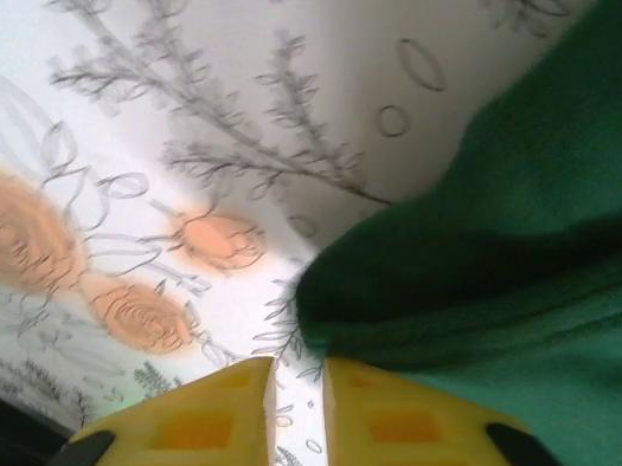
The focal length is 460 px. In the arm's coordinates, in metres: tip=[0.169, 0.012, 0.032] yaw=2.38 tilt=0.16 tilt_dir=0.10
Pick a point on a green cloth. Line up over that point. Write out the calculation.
Green cloth: at (508, 287)
Where the gripper would land: (304, 336)
Error right in the picture ≈ 0.041 m
Error up in the picture ≈ 0.017 m
Picture right, in the arm's axes = (cos(yaw), sin(yaw)) = (cos(2.38), sin(2.38)) = (-0.724, 0.690)
Picture up, in the arm's axes = (-sin(yaw), cos(yaw)) = (-0.690, -0.724)
Move = error right · picture right + error up · picture up = 0.041 · (-0.724, 0.690) + 0.017 · (-0.690, -0.724) = (-0.041, 0.016) m
Goal = tip + move = (0.169, 0.012) + (-0.041, 0.016) = (0.128, 0.028) m
Length of the move = √((-0.041)² + 0.016²) = 0.044 m
Lined up before moving (within 0.02 m)? 0.044 ≥ 0.02, so no
